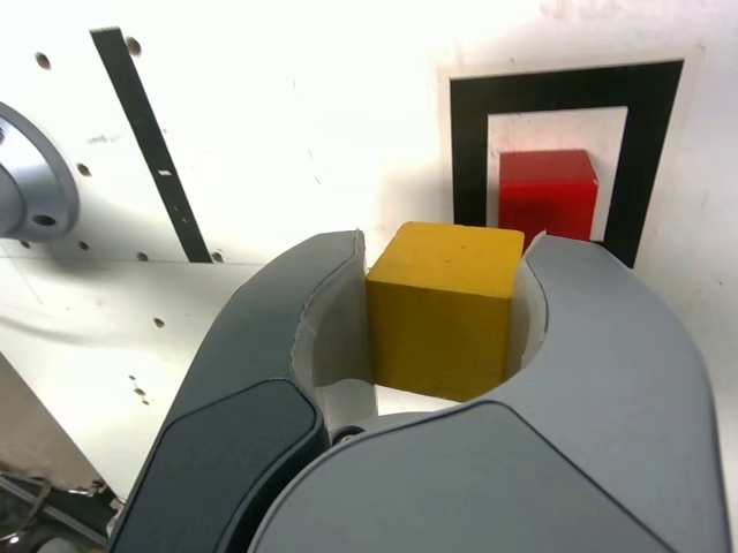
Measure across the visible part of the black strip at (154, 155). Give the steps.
Real span ≈ 14.8 cm
Edge pixels: (104, 29), (197, 262)
Span in pixels = √((197 - 104)² + (262 - 29)²) = 251 px
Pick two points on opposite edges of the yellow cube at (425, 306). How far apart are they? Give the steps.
Real span ≈ 3.4 cm
Edge pixels: (367, 297), (509, 319)
Span in pixels = √((509 - 367)² + (319 - 297)²) = 144 px
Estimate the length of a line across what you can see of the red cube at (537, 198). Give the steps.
Real span ≈ 3.9 cm
Edge pixels: (500, 200), (596, 196)
Span in pixels = √((596 - 500)² + (200 - 196)²) = 96 px
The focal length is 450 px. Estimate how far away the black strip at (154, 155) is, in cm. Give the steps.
Depth = focal length · real span / span in pixels = 450 · 14.8 / 251 = 26.5 cm
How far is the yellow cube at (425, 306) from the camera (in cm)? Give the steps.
Depth = focal length · real span / span in pixels = 450 · 3.4 / 144 = 10.6 cm
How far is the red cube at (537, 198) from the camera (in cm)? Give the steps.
Depth = focal length · real span / span in pixels = 450 · 3.9 / 96 = 18.3 cm
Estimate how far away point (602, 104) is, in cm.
20.3
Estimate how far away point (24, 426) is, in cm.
226.7
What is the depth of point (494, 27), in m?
0.196
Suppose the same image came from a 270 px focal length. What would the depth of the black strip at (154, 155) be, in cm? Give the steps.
Depth = focal length · real span / span in pixels = 270 · 14.8 / 251 = 15.9 cm
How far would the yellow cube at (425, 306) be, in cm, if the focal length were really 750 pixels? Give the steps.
Depth = focal length · real span / span in pixels = 750 · 3.4 / 144 = 17.7 cm
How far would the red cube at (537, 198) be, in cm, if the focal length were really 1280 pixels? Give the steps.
Depth = focal length · real span / span in pixels = 1280 · 3.9 / 96 = 52.0 cm
